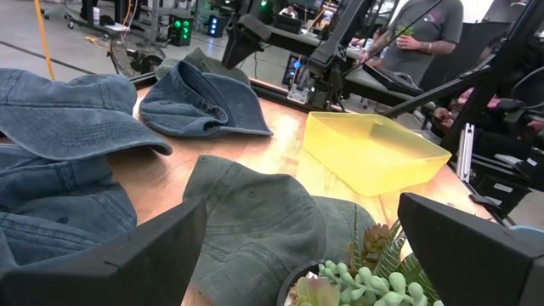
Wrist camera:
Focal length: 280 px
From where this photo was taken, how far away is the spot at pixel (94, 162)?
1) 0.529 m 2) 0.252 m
2
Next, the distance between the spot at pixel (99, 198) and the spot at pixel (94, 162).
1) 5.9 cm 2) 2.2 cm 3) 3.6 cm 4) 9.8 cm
3
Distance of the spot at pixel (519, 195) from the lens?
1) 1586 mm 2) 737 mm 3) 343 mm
2
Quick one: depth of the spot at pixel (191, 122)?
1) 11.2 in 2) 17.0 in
2
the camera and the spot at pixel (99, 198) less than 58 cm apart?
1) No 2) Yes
2
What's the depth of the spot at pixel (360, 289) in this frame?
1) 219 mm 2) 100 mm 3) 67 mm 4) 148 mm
4
